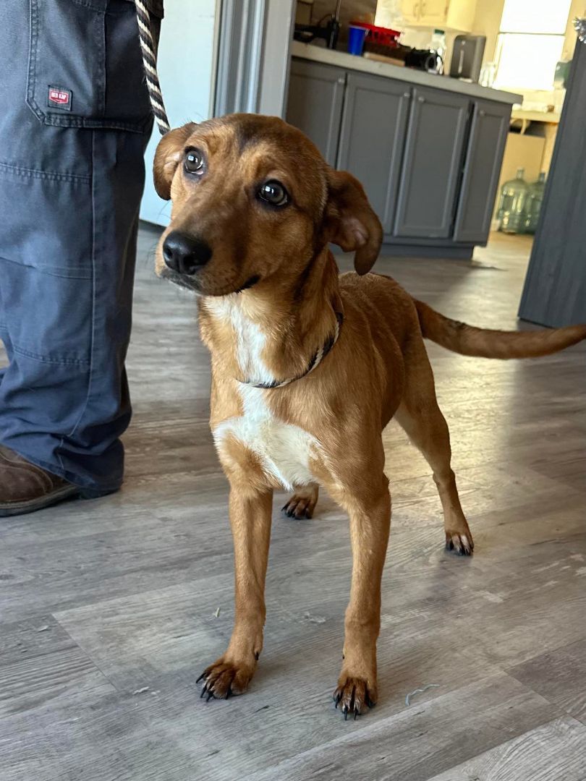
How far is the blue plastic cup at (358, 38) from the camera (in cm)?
632.0
